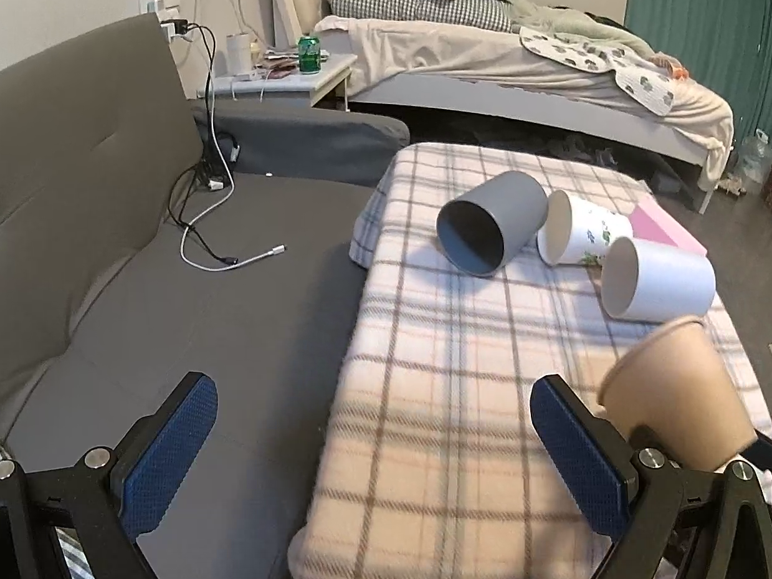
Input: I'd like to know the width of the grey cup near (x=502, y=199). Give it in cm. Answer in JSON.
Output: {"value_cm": 6.5}
